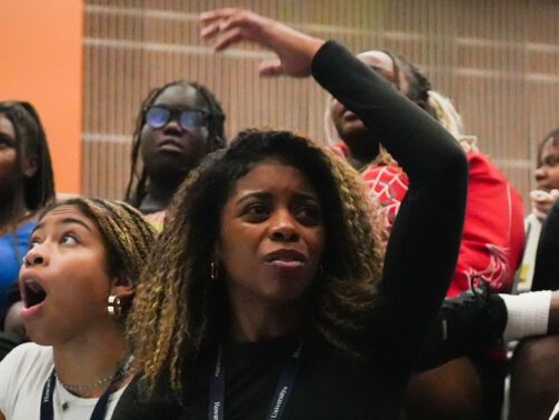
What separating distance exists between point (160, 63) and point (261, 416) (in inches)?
228

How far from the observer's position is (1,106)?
405 centimetres

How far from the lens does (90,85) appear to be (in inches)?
295

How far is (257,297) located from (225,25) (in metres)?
0.45

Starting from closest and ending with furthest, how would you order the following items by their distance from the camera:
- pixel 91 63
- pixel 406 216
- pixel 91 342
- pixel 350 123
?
pixel 406 216
pixel 91 342
pixel 350 123
pixel 91 63

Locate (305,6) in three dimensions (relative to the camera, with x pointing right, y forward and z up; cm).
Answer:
(15, 793, 116)

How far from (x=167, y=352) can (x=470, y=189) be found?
3.42 ft

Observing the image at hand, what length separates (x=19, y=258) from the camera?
3.53m

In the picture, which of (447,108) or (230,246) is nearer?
(230,246)

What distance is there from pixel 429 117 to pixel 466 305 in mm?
537

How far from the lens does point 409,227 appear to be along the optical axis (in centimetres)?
205

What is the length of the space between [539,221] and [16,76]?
337 centimetres

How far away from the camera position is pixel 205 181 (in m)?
2.28

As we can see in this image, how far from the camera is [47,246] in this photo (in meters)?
2.49

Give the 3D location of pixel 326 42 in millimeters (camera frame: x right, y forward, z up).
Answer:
(76, 2264, 271)

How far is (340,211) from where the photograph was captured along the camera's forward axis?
2.20 meters

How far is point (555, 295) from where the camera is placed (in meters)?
2.53

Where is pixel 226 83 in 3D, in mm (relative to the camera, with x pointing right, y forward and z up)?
(-296, 7736, 699)

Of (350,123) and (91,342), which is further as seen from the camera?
(350,123)

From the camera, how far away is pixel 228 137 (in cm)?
747

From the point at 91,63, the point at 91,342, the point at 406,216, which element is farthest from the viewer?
the point at 91,63

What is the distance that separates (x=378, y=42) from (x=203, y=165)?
5822mm
